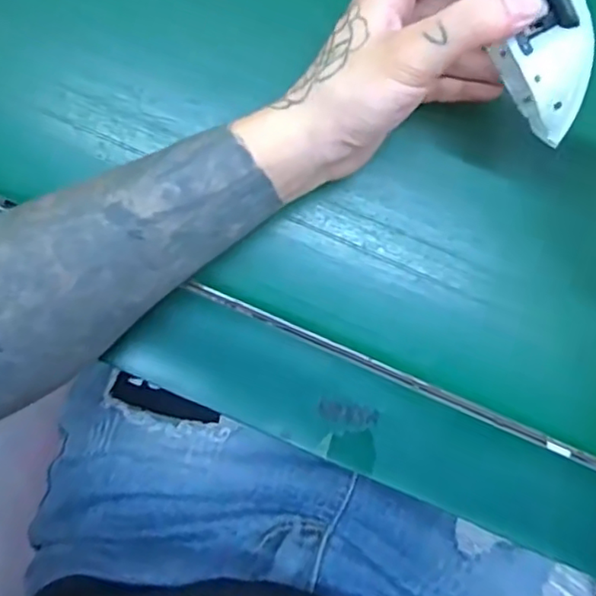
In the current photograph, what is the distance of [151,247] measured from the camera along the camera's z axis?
27.1 cm

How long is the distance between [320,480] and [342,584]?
65 mm

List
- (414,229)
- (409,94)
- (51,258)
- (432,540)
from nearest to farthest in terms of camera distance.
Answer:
(409,94), (51,258), (414,229), (432,540)

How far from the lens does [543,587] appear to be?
47.4 cm

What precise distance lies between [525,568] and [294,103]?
386 millimetres

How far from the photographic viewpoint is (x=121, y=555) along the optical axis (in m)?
0.468

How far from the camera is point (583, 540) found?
0.338 meters

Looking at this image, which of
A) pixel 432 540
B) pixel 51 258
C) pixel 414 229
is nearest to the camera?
pixel 51 258

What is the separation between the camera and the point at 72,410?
0.527m

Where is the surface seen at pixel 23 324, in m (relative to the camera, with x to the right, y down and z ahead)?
(-0.114, 0.007, 0.266)

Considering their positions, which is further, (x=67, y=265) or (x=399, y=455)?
(x=399, y=455)

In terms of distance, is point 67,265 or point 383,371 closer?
point 67,265

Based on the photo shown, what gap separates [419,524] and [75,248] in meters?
0.329

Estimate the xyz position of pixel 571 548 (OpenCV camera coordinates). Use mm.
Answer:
(143, 122, 340)

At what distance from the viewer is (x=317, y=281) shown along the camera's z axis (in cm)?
33.5

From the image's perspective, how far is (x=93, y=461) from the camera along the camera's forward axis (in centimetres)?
48.7

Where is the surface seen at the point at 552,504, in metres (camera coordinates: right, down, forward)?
(0.134, 0.101, 0.338)

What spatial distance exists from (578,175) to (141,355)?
0.283 m

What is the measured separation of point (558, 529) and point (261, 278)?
202 millimetres

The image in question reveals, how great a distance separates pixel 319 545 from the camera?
449mm

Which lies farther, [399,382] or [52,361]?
[399,382]

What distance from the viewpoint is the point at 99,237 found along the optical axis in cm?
26.4

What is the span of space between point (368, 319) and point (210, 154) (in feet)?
0.437
